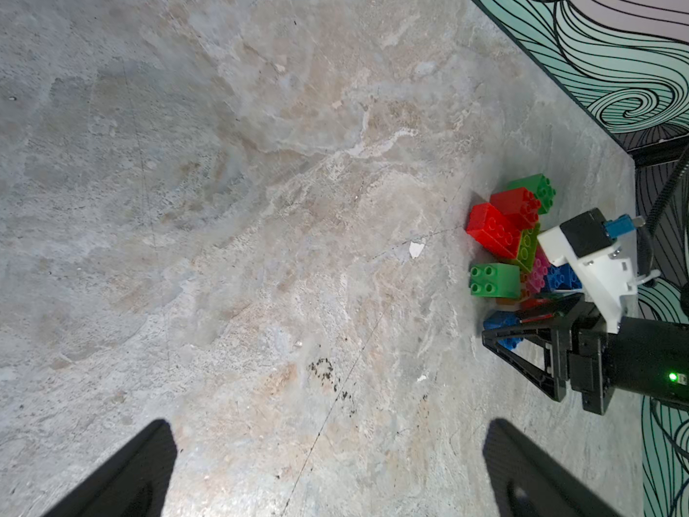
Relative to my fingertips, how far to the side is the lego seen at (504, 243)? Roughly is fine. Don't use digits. Right one hundred ninety-three millimetres
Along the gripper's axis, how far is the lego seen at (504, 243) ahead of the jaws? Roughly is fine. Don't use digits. Two hundred fifty-eight millimetres
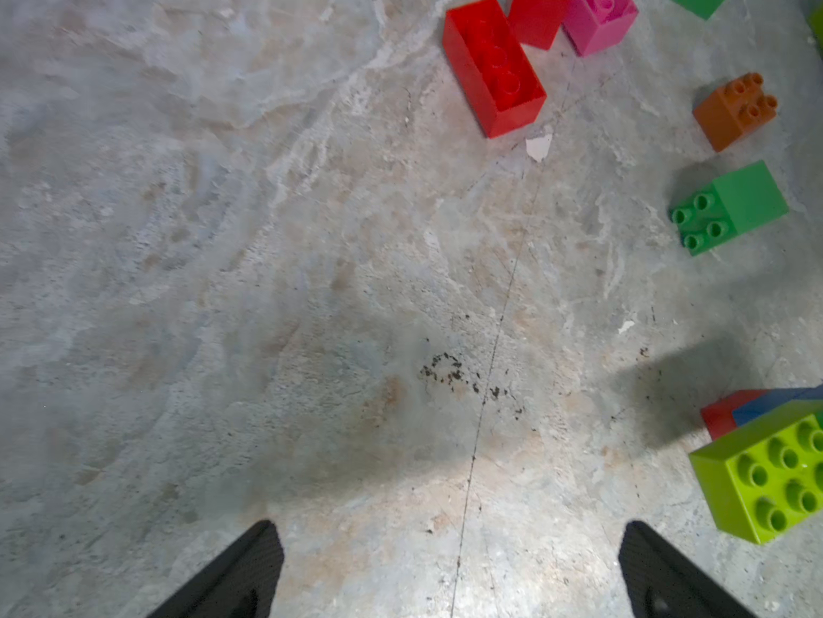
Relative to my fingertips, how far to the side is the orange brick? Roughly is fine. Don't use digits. Right one hundred eighty-four millimetres
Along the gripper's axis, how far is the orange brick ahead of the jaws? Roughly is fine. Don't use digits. Two hundred three millimetres
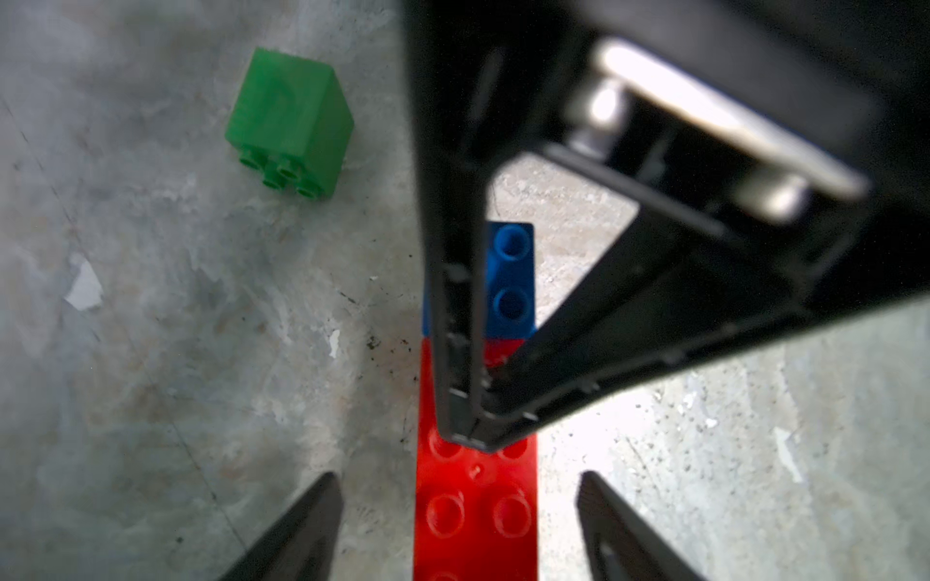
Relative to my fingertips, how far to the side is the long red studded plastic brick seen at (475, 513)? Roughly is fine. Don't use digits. Right four millimetres
